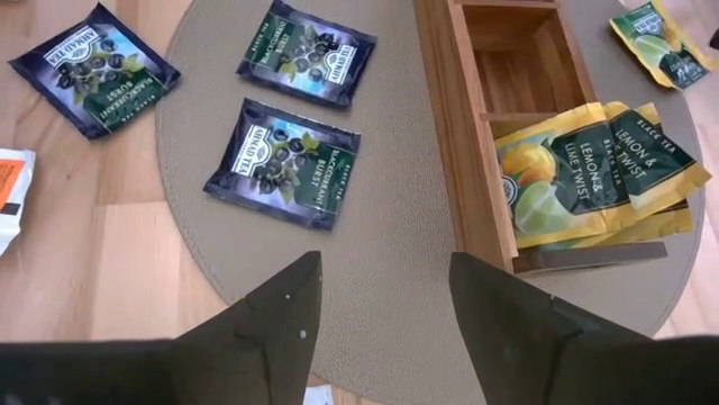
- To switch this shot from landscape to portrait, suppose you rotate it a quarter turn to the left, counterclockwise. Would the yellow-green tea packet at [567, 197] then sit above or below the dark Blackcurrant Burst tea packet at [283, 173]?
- Above
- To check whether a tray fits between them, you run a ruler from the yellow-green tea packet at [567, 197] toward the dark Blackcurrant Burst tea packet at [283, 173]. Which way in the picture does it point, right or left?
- Left
